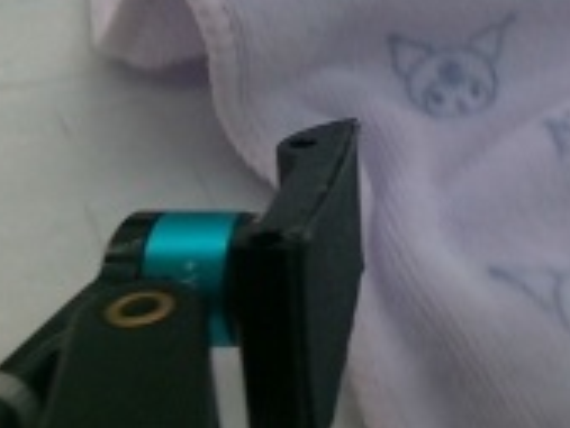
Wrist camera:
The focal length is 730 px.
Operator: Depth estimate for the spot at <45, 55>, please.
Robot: about 16cm
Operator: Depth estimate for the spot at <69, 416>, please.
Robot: about 6cm
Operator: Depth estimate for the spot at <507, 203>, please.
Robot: about 13cm
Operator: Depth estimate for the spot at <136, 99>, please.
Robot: about 15cm
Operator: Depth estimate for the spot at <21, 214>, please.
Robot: about 14cm
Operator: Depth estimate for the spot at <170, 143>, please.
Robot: about 15cm
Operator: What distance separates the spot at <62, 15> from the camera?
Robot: about 16cm
